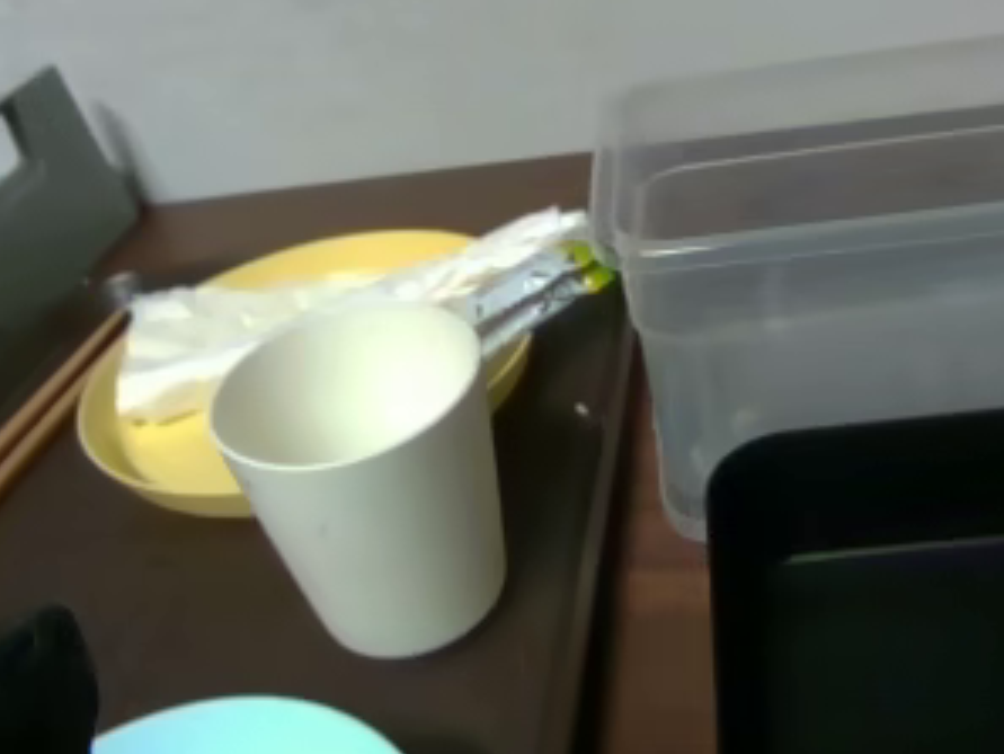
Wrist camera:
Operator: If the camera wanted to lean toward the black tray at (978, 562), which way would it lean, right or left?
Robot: right
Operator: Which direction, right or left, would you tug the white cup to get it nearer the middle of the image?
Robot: right
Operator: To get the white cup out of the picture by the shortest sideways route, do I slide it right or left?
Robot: left
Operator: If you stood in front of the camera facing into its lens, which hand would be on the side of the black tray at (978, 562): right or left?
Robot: left
